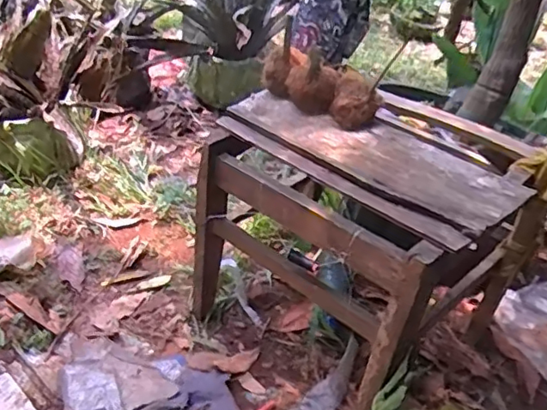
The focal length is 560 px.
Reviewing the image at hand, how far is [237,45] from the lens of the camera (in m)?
1.93

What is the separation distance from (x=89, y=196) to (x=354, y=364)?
2.966ft

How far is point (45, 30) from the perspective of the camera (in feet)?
4.90

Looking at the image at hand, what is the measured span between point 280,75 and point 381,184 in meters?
0.31

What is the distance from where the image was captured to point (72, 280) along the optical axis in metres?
1.30

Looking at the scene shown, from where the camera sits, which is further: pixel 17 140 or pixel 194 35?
pixel 194 35

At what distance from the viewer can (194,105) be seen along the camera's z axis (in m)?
2.21

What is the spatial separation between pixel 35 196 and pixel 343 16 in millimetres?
975

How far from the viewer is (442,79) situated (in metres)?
2.60

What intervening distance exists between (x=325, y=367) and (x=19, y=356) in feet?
2.06

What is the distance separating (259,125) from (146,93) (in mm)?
1183

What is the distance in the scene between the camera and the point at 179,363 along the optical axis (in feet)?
3.64

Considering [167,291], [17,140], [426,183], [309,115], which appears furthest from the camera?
[17,140]

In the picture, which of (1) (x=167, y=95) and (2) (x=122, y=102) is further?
(1) (x=167, y=95)

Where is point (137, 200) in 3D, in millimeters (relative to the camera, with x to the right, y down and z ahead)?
(-400, -15, 1610)

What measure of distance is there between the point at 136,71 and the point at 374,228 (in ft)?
3.53

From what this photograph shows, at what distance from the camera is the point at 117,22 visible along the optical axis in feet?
5.86

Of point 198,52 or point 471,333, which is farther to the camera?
point 198,52

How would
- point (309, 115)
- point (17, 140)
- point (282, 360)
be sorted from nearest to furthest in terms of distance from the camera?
point (309, 115), point (282, 360), point (17, 140)

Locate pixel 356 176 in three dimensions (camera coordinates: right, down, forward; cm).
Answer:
(12.0, -4.2, 88.2)

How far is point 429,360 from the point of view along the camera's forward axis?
1.15 m

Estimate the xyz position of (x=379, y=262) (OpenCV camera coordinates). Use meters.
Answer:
(0.145, 0.082, 0.824)

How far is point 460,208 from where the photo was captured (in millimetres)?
818
